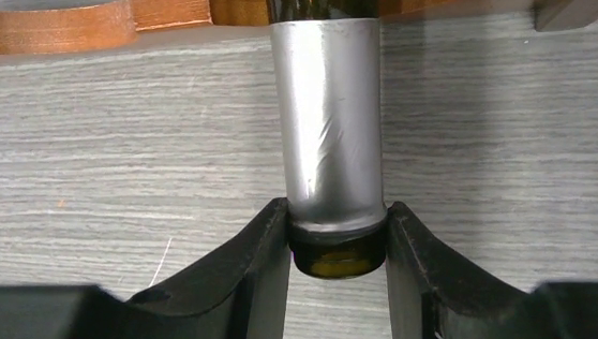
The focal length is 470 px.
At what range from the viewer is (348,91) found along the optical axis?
11.4 cm

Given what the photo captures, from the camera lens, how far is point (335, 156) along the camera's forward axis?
0.389 feet

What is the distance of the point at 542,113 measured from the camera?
0.144 metres

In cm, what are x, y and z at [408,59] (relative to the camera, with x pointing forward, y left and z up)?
(15.6, -3.8, 3.8)

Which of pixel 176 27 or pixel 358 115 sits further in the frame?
pixel 176 27

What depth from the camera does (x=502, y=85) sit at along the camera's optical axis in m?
0.147

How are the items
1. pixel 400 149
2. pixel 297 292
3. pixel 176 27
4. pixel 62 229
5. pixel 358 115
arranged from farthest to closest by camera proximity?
1. pixel 62 229
2. pixel 297 292
3. pixel 400 149
4. pixel 176 27
5. pixel 358 115

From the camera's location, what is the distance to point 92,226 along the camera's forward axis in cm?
21.1

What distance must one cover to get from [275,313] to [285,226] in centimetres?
2.4

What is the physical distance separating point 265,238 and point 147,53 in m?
0.115

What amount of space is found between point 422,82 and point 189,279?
0.344ft

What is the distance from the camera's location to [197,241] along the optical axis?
194mm

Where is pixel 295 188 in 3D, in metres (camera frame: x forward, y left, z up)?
(0.127, 0.001, -0.005)

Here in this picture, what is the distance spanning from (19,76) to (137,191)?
0.075 metres

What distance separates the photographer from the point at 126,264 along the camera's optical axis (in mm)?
207

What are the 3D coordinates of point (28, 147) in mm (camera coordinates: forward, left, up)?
(217, 119, 10)

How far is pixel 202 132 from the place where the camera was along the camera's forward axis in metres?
0.186

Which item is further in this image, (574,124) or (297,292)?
(297,292)

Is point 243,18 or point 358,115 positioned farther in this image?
point 243,18

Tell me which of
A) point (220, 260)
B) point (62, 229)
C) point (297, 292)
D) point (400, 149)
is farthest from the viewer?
point (62, 229)

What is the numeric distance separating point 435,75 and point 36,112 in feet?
0.560

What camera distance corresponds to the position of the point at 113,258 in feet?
0.687

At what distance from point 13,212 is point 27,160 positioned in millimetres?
26
